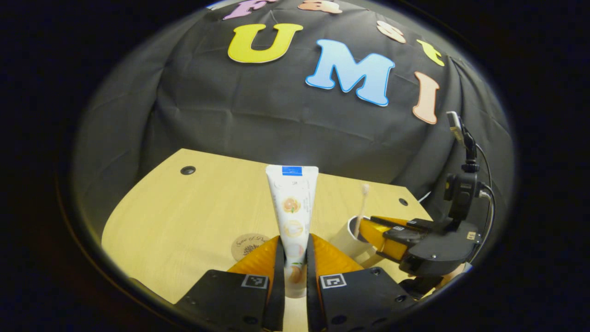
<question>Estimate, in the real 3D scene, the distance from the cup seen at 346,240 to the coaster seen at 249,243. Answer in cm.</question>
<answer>about 21.9 centimeters</answer>
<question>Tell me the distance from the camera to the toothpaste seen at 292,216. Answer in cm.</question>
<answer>about 9.9 centimeters</answer>
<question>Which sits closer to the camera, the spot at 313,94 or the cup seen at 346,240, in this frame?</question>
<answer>the cup seen at 346,240</answer>
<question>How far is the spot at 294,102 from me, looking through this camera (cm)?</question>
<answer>about 61.5 centimeters</answer>
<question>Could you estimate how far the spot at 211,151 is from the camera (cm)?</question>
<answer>about 72.1 centimeters</answer>
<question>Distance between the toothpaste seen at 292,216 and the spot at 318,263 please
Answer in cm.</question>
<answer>about 4.6 centimeters</answer>
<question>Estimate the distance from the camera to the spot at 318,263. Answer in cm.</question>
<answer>about 8.7 centimeters</answer>
